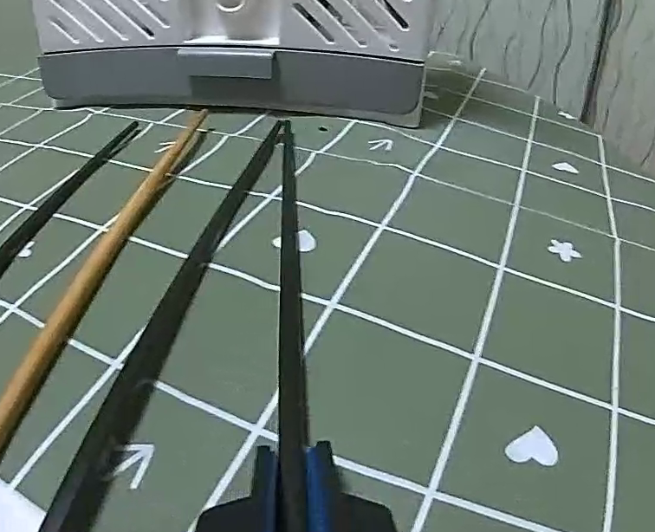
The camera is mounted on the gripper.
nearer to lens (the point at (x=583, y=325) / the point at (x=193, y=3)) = the point at (x=583, y=325)
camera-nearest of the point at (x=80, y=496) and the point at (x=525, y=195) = the point at (x=80, y=496)
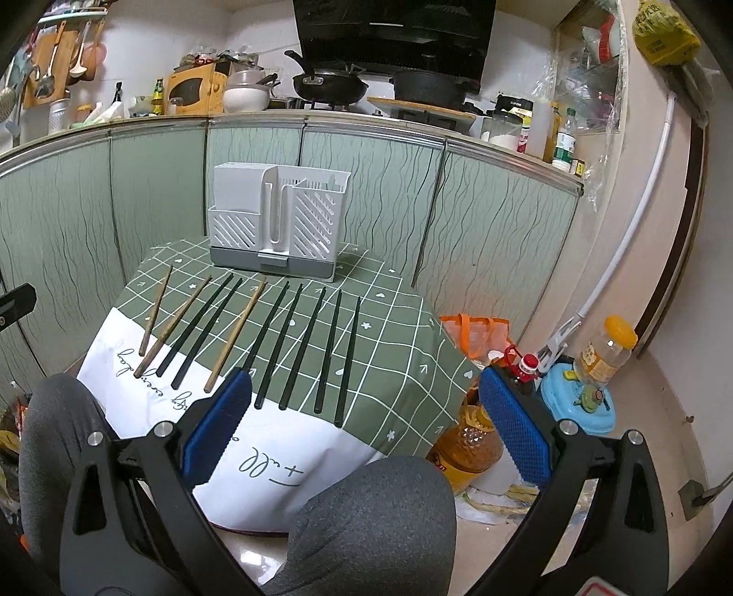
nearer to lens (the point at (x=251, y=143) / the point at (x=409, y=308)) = the point at (x=409, y=308)
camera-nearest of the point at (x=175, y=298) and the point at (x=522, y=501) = the point at (x=175, y=298)
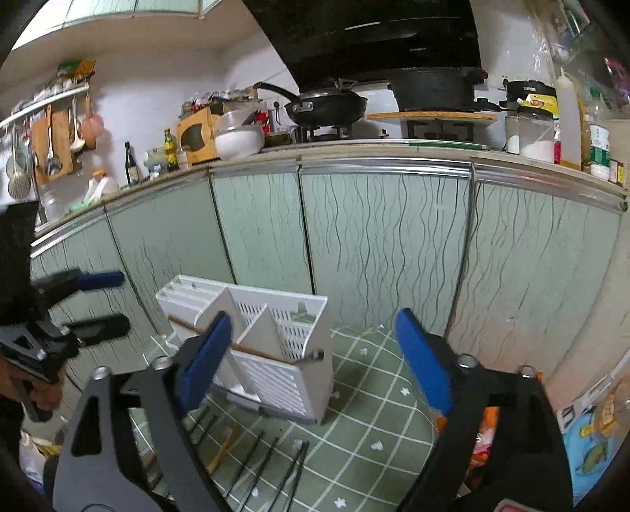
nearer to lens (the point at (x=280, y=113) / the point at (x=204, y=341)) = the point at (x=204, y=341)
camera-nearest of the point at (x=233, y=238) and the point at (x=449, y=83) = the point at (x=449, y=83)
